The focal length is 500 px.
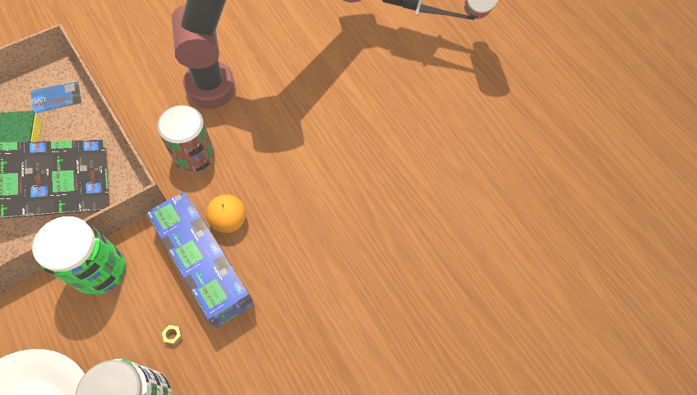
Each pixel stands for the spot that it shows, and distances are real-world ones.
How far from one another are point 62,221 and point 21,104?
1.228 ft

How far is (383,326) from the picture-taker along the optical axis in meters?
0.80

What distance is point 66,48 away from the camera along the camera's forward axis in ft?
3.18

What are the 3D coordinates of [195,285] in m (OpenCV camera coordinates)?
(-0.230, 0.133, 0.744)

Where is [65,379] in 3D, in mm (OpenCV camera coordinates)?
(-417, 268, 730)

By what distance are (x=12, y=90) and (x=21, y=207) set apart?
285 mm

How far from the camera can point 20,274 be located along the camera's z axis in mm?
777

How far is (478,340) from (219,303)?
1.362 ft

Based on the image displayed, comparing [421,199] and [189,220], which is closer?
[189,220]

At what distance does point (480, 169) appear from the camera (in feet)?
3.08

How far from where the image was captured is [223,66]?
958 mm

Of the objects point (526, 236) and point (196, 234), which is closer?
point (196, 234)

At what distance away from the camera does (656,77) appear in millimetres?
1061

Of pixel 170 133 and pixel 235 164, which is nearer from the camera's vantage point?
pixel 170 133

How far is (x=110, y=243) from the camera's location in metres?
0.76

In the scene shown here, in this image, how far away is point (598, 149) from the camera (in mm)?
974

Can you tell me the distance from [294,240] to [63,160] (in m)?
0.42

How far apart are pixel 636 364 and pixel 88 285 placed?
869 millimetres

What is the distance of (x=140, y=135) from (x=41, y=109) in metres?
0.19

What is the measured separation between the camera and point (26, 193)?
807mm

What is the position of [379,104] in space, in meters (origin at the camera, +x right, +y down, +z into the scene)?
(0.061, -0.184, 0.985)
